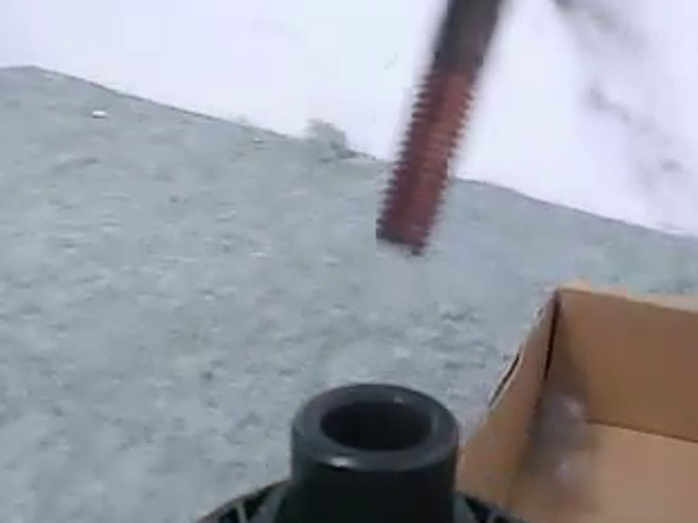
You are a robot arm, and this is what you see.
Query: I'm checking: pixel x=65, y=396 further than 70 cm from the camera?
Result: no
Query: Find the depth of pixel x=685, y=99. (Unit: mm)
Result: 418 mm
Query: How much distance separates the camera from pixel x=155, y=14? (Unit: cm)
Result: 57.7 cm
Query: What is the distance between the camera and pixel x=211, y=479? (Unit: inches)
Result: 10.3 in
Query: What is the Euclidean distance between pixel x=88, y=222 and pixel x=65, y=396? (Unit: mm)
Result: 141 mm
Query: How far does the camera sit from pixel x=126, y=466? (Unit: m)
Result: 0.266 m
